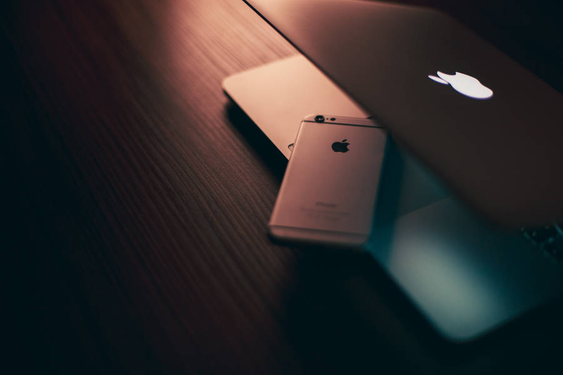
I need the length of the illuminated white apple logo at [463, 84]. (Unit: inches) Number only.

1.8

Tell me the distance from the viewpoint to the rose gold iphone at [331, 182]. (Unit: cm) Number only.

43.7

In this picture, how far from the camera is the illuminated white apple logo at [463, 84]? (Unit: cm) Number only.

40.6

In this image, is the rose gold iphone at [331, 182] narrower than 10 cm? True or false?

True.

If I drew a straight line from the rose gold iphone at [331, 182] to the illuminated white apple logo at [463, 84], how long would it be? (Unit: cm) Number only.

11.8

